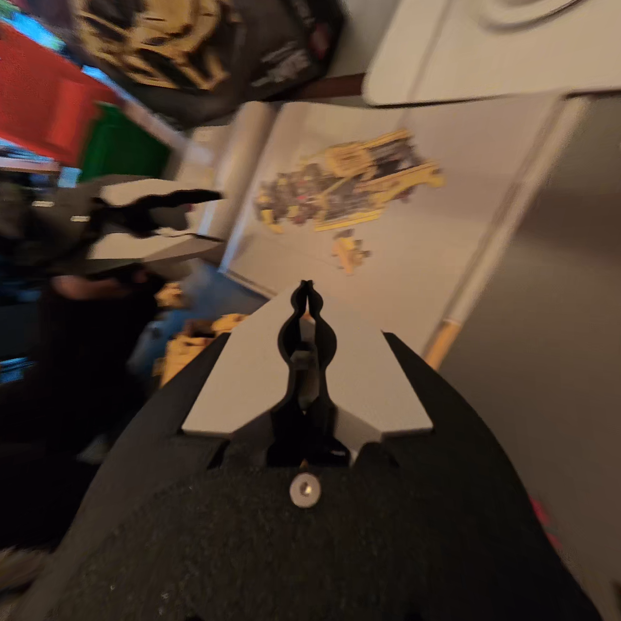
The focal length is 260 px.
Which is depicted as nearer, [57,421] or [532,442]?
[532,442]

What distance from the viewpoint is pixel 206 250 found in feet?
0.747

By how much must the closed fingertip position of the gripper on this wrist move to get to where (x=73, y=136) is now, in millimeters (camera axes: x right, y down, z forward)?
(-737, -526, 659)

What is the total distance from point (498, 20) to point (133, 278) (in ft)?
1.097

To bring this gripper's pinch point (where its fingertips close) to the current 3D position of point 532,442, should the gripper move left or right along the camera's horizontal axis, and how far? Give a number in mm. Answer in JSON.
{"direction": "right", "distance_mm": 118}

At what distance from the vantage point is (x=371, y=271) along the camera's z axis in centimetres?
20.9

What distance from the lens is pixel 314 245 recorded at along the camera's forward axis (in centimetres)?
24.5

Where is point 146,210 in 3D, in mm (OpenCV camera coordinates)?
(-154, -94, 244)

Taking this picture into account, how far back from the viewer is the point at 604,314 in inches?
5.07

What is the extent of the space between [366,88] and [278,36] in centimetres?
10.4

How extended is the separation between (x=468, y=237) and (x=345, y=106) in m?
0.186

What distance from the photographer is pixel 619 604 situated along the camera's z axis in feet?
0.372

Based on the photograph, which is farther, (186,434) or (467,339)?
(467,339)

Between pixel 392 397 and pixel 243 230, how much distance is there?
267 mm

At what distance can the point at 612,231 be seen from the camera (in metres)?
0.131

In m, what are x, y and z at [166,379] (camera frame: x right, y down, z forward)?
(-0.138, 0.066, 0.250)

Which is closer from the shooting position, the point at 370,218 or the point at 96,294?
the point at 370,218

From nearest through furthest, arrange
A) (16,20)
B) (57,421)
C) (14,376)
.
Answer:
1. (57,421)
2. (14,376)
3. (16,20)

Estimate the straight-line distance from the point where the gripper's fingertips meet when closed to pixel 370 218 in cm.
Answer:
10.2

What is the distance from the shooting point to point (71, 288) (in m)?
0.277

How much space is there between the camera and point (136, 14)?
283mm

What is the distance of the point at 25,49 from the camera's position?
697 millimetres

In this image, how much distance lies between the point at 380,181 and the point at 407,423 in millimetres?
204

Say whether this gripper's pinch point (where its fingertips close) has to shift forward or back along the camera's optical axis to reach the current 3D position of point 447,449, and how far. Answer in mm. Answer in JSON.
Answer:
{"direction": "back", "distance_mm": 92}

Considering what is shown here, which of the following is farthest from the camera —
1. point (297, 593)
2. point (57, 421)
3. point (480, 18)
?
point (57, 421)

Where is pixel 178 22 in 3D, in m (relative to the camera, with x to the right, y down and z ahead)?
(-0.140, -0.305, 0.275)

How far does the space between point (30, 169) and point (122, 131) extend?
0.594m
